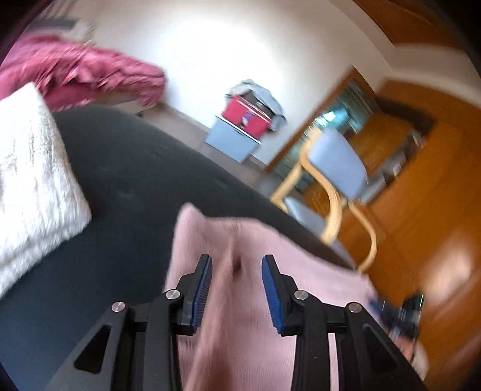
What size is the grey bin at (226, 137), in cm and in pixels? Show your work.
Physical span ≈ 53.7 cm
Opposite edges: (211, 128), (252, 152)
Apparent span = √((252 - 211)² + (152 - 128)²) = 48 px
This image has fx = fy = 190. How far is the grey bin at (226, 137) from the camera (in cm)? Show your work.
Distance from the camera = focal length × physical span / apparent span = 190 × 53.7 / 48 = 212.6 cm
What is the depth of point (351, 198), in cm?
94.4
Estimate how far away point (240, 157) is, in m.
2.124
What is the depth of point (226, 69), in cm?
177.0
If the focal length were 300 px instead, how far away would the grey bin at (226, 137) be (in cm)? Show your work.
Distance from the camera = focal length × physical span / apparent span = 300 × 53.7 / 48 = 335.6 cm
